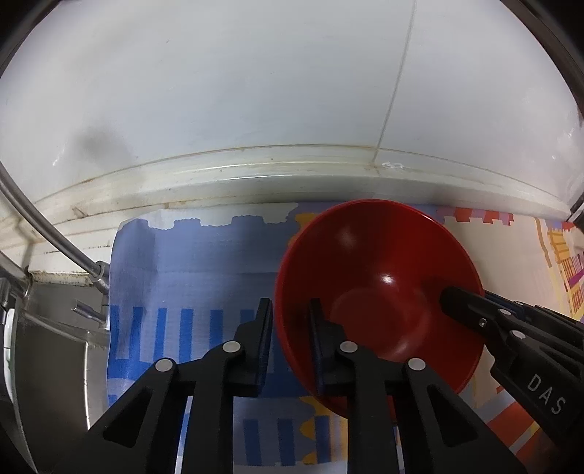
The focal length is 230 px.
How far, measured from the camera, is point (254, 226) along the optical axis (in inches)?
6.91

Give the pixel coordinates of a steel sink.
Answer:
[55, 350]

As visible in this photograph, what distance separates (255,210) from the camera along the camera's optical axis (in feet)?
0.589

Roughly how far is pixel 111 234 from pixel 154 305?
0.104 meters

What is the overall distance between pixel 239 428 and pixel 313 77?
0.231 m

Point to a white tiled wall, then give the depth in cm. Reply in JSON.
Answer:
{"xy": [256, 91], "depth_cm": 11.6}

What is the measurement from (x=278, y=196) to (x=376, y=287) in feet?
0.345

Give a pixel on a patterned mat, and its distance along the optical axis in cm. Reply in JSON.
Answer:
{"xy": [197, 277], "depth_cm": 16.1}

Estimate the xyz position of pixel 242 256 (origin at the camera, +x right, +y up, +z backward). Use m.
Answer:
(-0.035, -0.006, -0.168)

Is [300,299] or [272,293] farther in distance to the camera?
[272,293]

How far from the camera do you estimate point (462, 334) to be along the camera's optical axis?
0.095 metres

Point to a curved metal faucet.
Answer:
(47, 237)

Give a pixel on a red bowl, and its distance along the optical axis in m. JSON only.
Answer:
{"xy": [380, 292], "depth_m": 0.149}

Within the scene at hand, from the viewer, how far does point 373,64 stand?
0.098 meters

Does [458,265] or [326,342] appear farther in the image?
[458,265]

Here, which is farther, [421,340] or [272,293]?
[272,293]

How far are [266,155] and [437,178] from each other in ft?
0.534

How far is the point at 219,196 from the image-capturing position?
175mm

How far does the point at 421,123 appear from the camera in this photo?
136 mm

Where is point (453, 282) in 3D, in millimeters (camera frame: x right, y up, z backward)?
(105, -22, -114)

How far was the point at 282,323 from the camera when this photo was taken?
89 mm

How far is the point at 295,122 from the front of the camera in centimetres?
13.9
